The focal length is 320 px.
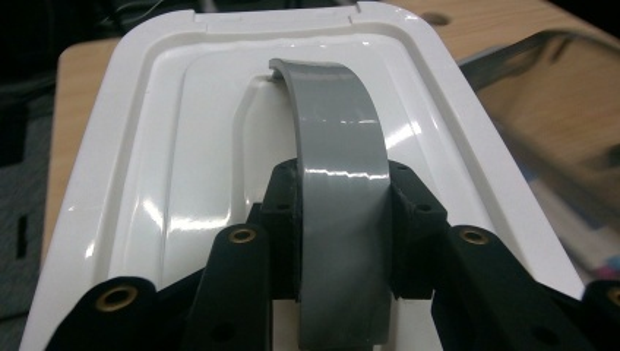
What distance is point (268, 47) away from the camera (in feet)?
0.654

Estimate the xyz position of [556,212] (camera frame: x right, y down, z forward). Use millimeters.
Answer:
(230, 35, 294)

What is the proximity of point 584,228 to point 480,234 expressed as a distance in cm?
30.0

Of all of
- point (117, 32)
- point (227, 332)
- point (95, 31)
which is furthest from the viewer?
point (117, 32)

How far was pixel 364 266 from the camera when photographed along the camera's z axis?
0.079m

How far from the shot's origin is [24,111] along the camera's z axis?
1.254 m

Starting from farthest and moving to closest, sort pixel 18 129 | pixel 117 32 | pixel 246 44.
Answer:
1. pixel 117 32
2. pixel 18 129
3. pixel 246 44

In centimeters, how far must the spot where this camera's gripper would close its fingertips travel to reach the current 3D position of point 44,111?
159.5

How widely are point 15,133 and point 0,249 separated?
510 mm

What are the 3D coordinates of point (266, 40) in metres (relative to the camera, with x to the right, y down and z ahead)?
(-0.027, -0.086, 0.201)

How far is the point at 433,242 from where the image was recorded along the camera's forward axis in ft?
0.247

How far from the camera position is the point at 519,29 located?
512mm

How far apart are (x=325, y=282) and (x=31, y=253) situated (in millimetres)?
1175

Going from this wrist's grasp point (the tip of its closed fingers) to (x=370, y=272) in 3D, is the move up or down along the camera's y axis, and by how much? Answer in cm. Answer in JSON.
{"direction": "down", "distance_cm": 1.7}

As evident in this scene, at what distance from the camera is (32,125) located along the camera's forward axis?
1216 mm

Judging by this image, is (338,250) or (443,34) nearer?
(338,250)

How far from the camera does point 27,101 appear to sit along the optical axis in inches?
49.35

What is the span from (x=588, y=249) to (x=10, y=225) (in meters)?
1.341

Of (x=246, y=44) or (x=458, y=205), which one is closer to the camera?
(x=458, y=205)

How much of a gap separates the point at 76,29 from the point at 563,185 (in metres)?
1.730

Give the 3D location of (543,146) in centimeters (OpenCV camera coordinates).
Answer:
(25.8, -3.2, 34.8)

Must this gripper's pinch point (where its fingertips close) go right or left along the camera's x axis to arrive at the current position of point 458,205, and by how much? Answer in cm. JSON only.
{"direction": "right", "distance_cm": 5.6}

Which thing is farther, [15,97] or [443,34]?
[15,97]

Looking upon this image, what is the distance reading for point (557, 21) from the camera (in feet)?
1.756

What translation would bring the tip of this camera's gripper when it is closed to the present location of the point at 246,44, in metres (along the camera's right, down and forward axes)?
(-0.050, -0.090, 0.085)

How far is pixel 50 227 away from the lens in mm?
265

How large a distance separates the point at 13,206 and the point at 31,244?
17.5 centimetres
